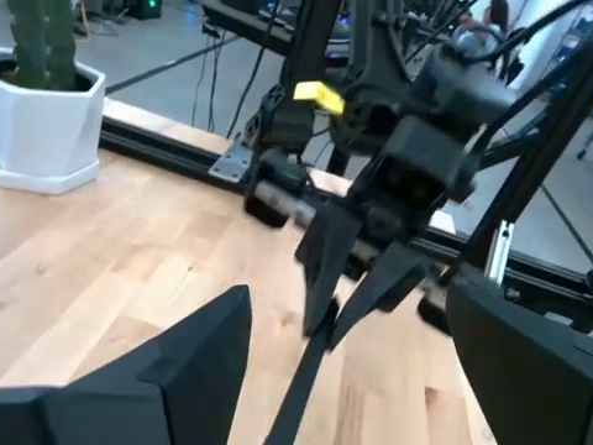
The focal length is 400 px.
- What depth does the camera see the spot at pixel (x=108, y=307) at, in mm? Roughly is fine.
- 409 mm
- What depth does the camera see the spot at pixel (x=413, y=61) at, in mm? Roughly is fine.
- 363 mm
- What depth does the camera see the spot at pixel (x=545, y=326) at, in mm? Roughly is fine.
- 74 mm
